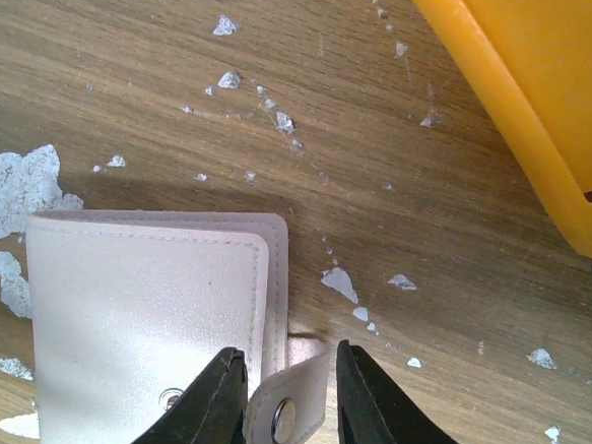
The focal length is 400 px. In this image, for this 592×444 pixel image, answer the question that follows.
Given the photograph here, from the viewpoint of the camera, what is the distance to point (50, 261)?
0.373ft

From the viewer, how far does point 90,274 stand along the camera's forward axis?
0.369 feet

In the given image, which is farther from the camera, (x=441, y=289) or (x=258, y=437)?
(x=441, y=289)

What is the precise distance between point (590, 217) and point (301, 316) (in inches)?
3.16

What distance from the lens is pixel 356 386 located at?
0.071 m

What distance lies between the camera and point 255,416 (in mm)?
81

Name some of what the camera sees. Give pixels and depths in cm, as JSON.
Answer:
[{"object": "orange bin", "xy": [532, 99], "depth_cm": 8.0}]

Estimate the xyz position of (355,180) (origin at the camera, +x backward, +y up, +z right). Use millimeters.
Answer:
(-120, 12, 18)

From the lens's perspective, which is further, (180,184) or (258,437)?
(180,184)

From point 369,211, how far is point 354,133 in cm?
2.4

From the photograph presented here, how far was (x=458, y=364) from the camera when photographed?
124 mm

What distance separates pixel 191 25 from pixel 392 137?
0.222 ft

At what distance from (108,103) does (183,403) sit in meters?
0.097

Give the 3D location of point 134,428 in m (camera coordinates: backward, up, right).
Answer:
(-0.117, -0.062, -0.049)

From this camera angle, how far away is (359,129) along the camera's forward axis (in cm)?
11.8

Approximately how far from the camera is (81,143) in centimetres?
12.5

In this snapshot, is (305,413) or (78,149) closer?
(305,413)

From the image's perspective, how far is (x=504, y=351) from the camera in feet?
0.403
